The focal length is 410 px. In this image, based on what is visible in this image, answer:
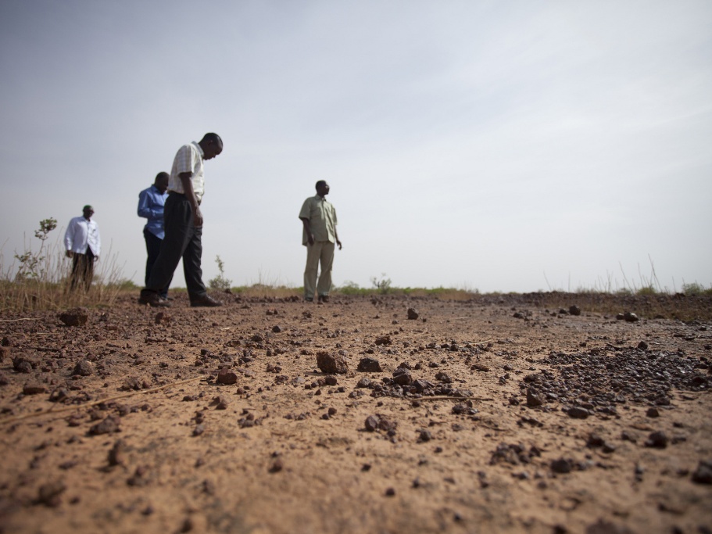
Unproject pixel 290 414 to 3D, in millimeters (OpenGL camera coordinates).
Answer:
(-294, -658, -1813)

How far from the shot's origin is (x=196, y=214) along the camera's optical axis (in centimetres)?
538

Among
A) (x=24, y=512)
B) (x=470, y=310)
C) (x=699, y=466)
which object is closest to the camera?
(x=24, y=512)

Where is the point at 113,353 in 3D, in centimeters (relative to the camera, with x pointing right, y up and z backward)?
(-165, -59, -274)

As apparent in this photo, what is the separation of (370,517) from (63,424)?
128 cm

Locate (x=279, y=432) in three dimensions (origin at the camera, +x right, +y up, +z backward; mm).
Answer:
(-307, -662, -1626)

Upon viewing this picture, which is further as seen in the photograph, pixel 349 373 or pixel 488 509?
pixel 349 373

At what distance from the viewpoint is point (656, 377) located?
2.44 meters

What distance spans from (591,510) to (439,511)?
1.37 feet

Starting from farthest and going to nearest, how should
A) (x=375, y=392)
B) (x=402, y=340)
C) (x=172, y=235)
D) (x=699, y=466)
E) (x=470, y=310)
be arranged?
(x=470, y=310) → (x=172, y=235) → (x=402, y=340) → (x=375, y=392) → (x=699, y=466)

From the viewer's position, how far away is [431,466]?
1403 millimetres

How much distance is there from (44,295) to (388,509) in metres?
5.76

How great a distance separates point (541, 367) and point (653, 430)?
111cm

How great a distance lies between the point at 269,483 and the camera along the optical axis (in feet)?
4.13

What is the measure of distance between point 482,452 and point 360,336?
2.36 metres

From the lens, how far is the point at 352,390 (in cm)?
219

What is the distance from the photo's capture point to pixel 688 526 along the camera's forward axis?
1.07 meters

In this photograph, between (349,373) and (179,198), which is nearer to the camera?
(349,373)

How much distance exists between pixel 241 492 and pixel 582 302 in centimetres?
923

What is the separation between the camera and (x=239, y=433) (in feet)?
5.25

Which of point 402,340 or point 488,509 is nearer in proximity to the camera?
point 488,509

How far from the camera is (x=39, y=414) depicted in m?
1.62

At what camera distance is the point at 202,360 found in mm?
2684
